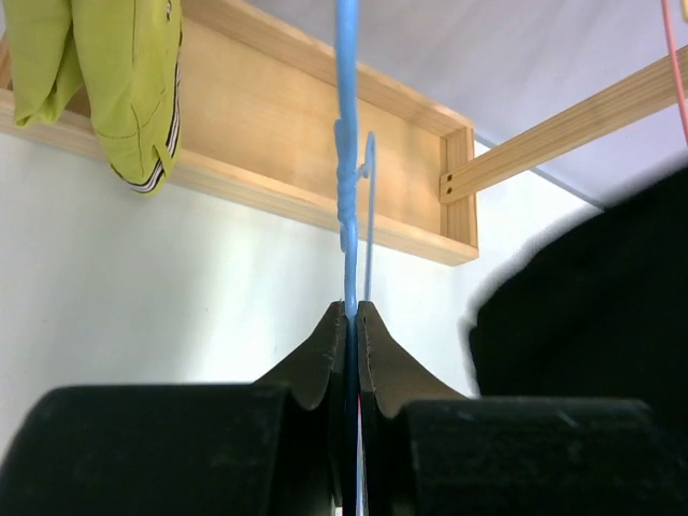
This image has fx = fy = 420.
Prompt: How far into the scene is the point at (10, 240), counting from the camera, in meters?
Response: 0.362 meters

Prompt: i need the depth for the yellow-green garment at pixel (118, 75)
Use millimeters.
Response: 238 millimeters

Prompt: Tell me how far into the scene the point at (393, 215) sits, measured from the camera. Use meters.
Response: 0.598 meters

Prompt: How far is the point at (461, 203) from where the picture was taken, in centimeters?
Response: 63.5 centimeters

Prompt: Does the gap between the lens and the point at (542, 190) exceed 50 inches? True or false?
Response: false

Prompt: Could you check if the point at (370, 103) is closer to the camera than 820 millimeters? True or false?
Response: true

